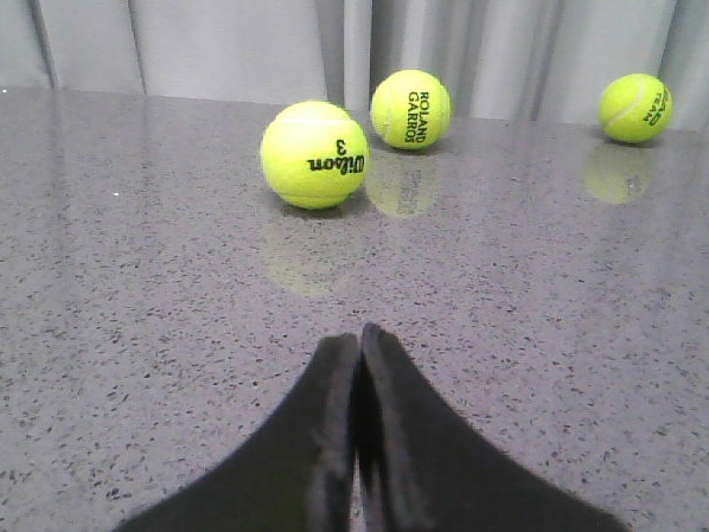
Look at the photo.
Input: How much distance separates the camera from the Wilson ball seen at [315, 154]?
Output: Roughly 0.335 metres
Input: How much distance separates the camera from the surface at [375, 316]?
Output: Roughly 0.270 metres
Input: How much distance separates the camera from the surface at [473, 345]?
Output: Roughly 0.255 metres
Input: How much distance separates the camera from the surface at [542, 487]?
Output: Roughly 0.062 metres
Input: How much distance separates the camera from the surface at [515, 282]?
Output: Roughly 0.306 metres
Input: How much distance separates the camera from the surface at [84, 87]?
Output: Roughly 0.610 metres
